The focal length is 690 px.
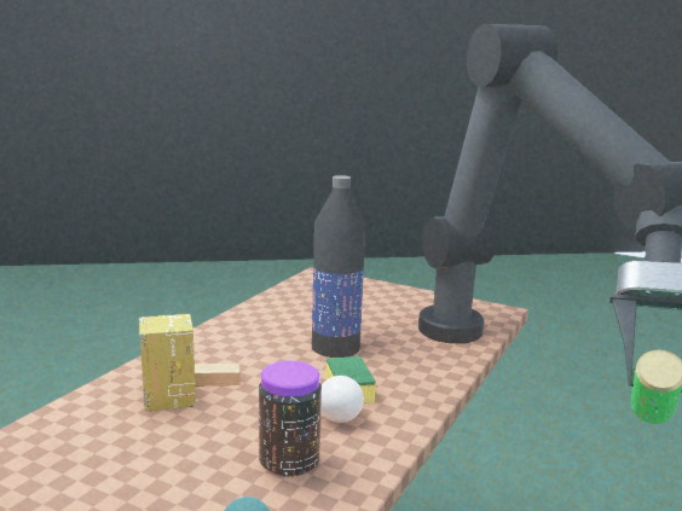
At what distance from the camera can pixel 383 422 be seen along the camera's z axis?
1.00 m

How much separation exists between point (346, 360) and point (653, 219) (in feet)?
1.62

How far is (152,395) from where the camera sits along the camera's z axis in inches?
39.31

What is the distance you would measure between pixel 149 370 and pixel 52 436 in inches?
6.15

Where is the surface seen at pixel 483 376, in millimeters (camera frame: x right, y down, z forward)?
(244, 208, 1191)

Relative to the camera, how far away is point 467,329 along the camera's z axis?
4.179 feet

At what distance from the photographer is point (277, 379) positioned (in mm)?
842

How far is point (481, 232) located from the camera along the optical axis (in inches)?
49.30

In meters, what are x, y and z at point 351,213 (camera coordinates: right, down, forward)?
(0.017, -0.070, 1.149)

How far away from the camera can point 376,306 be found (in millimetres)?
1454

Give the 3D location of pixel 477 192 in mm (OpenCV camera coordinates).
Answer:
(232, -107, 1192)

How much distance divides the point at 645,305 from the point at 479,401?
1919 mm

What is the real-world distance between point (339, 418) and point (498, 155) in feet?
1.68

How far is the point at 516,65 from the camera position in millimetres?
1060

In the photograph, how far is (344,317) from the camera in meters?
1.19

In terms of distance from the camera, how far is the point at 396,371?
1164 mm

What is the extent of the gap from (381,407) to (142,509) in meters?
0.39
